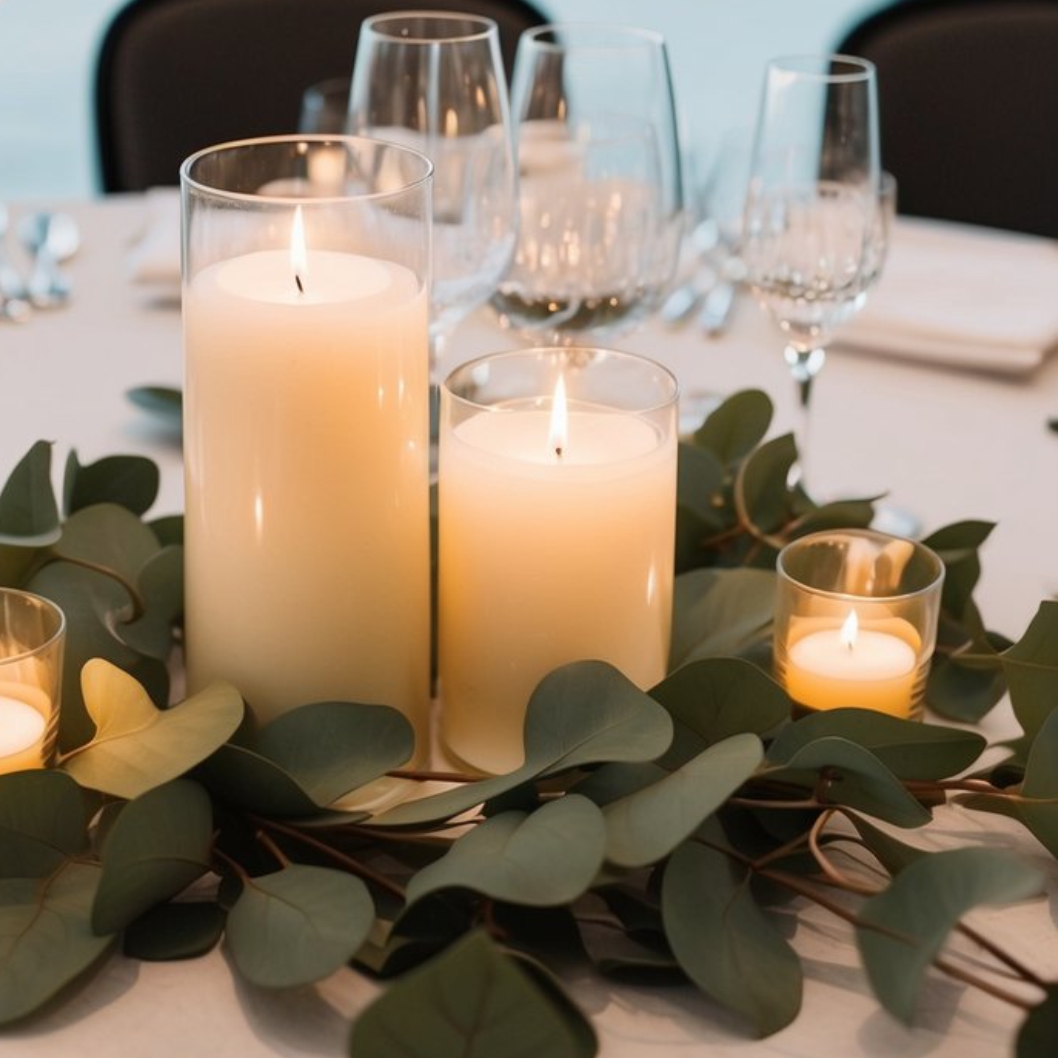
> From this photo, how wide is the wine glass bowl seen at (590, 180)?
That'd be about 7.3 cm.
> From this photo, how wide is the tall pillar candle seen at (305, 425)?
That'd be about 8.4 cm.
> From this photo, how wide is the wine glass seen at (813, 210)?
That'd be about 6.1 cm.
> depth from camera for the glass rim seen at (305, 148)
The depth is 112.9 cm.
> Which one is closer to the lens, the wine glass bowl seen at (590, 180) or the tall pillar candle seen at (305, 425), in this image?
The nearer one is the tall pillar candle.
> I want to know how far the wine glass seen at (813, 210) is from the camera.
The camera is 134.4 cm from the wine glass seen at (813, 210).
